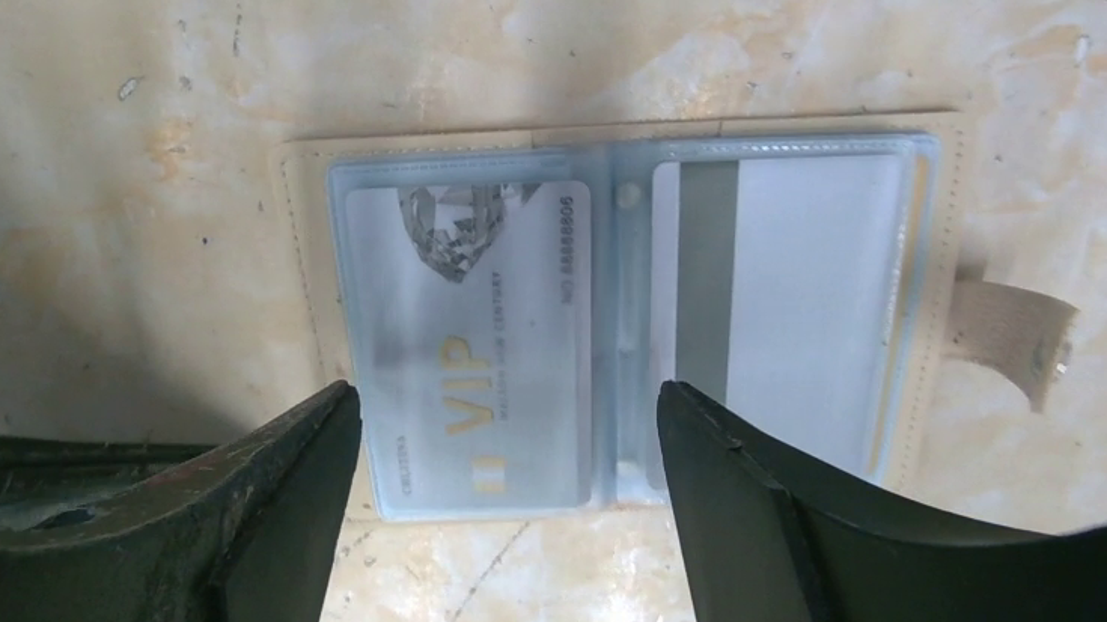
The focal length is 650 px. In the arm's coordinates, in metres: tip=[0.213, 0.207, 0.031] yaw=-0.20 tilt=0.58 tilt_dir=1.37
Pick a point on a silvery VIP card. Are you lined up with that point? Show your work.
Silvery VIP card: at (469, 274)
Where the gripper would land: (512, 372)
Error right in the picture ≈ -0.010 m
Error up in the picture ≈ 0.024 m
Picture right, in the arm's axes = (cos(yaw), sin(yaw)) = (cos(-0.20), sin(-0.20)) = (0.980, -0.199)
Picture up, in the arm's axes = (-sin(yaw), cos(yaw)) = (0.199, 0.980)
Move = error right × picture right + error up × picture up = -0.010 × (0.980, -0.199) + 0.024 × (0.199, 0.980) = (-0.005, 0.026) m
Target = tip + move = (0.213, 0.207) + (-0.005, 0.026) = (0.208, 0.233) m
Length of the move = √((-0.005)² + 0.026²) = 0.026 m
Lined up (within 0.02 m)? 0.026 ≥ 0.02, so no
